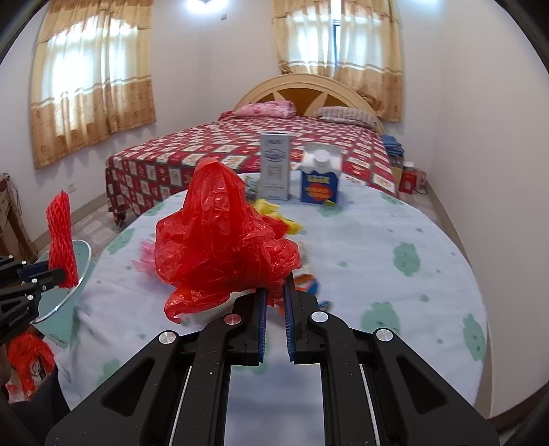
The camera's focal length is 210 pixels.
Camera-wise, the round table at pixel (395, 302) or the crumpled red plastic bag at pixel (220, 237), which is closer?
A. the round table
B. the crumpled red plastic bag
Answer:
B.
distance from camera to pixel (220, 62)?
A. 4.413 m
B. 2.333 m
Answer:
B.
Depth-wise, pixel (336, 226) or pixel (271, 62): which comes first?
A. pixel (271, 62)
B. pixel (336, 226)
Answer:
B.
Which object, pixel (249, 43) or pixel (197, 283), has more distance to the camera?
A. pixel (197, 283)
B. pixel (249, 43)
Answer:
B.
Camera distance of pixel (419, 227)?
A. 1.060 m
B. 0.315 m
C. 0.578 m
Answer:
B.
What is the distance between the camera and pixel (247, 70)?
A. 8.031 m
B. 4.277 m
C. 2.278 m
D. 1.213 m
Answer:
C.
